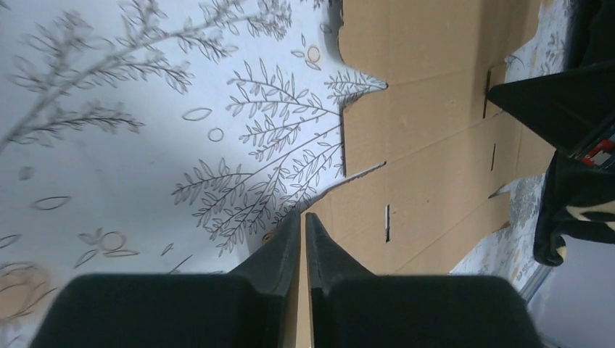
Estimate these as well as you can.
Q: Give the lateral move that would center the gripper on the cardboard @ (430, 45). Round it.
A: right: 0.08 m
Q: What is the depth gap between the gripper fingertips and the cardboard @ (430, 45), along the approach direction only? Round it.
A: 0.12 m
